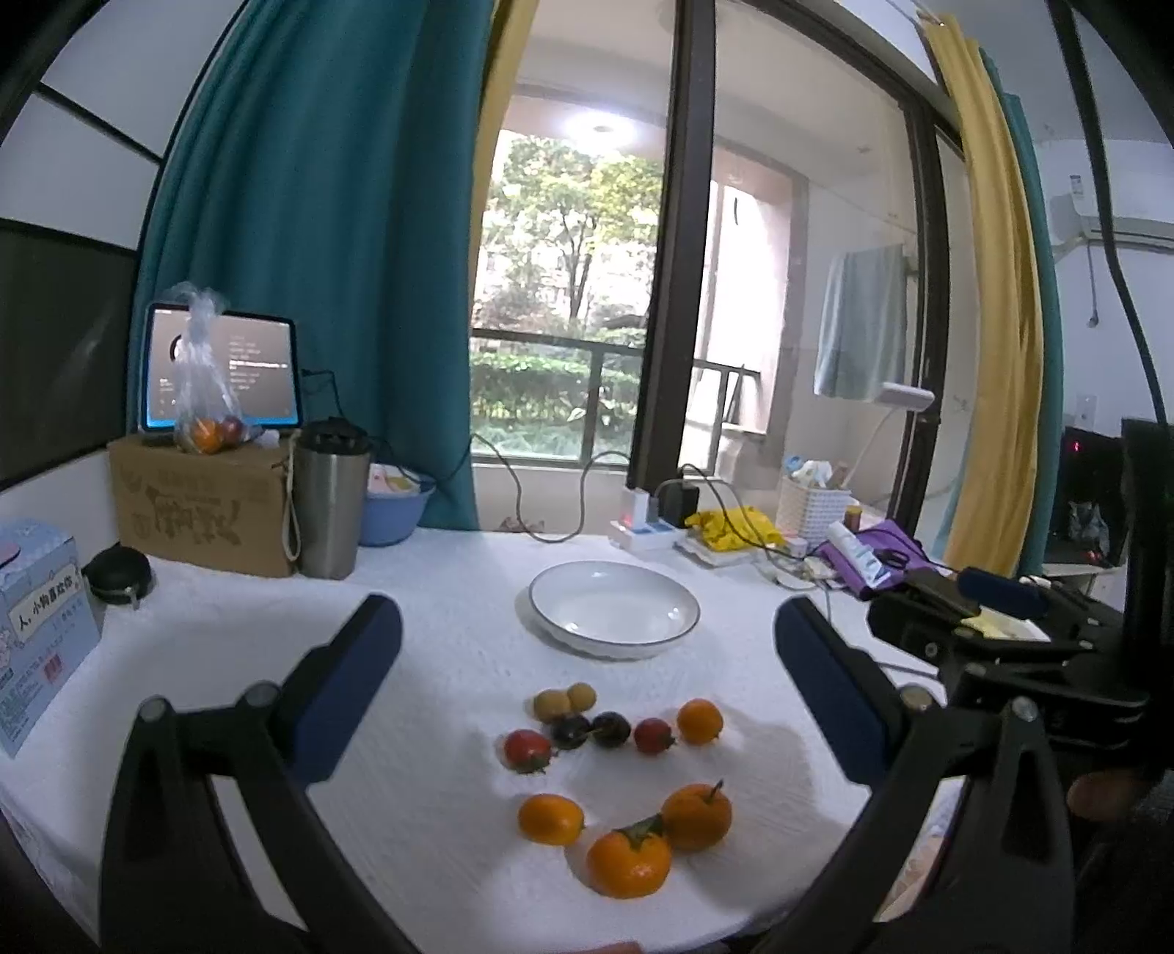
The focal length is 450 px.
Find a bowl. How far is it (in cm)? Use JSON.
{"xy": [609, 610], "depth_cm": 47.2}
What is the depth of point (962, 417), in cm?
141.1
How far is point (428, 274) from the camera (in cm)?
50.7
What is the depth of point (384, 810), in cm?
18.9
